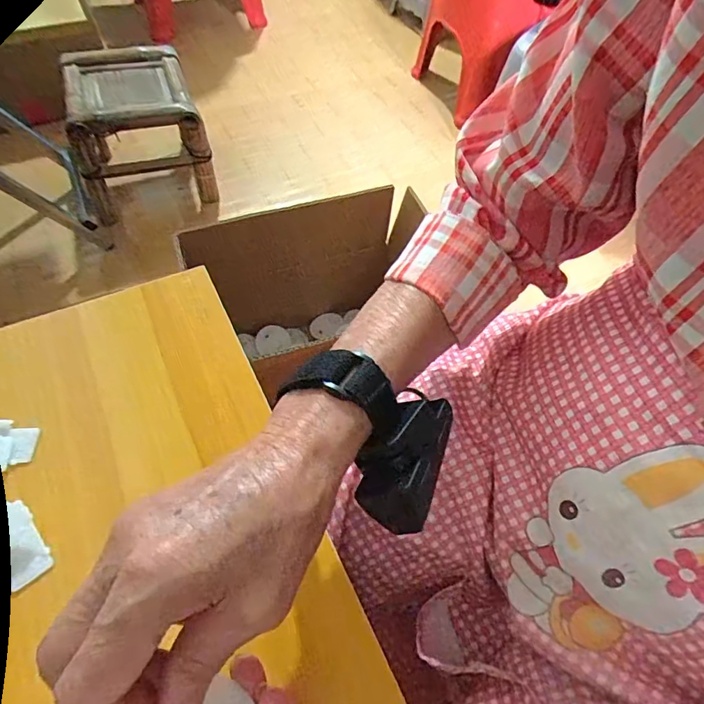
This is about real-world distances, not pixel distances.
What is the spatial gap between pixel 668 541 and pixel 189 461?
0.269 meters

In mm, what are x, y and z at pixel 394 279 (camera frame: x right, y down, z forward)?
(25, -41, 273)

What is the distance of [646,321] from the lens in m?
0.252

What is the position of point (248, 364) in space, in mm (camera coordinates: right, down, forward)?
(-75, 9, 343)

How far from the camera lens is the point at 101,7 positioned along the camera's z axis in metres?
1.446

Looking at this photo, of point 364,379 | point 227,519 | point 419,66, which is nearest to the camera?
point 227,519

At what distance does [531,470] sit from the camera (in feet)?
0.963

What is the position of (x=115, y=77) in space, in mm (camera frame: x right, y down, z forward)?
(-511, -593, 1028)

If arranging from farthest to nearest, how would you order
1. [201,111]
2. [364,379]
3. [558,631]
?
[201,111] → [558,631] → [364,379]

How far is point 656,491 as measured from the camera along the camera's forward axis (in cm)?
22.4

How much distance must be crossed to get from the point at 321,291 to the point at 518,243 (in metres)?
0.649

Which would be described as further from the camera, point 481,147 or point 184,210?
point 184,210

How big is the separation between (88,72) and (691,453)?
48.84 inches

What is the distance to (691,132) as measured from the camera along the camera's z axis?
164 millimetres

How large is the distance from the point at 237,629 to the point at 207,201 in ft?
3.668

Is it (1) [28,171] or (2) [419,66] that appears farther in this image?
(2) [419,66]

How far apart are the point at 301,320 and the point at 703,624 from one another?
784mm

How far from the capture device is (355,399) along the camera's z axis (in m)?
0.211

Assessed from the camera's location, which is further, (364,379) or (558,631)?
(558,631)

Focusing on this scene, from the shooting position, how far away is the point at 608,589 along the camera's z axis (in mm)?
253

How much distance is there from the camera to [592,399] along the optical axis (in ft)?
0.845

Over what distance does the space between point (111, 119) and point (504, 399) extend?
94.2cm

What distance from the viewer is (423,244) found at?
27.5cm
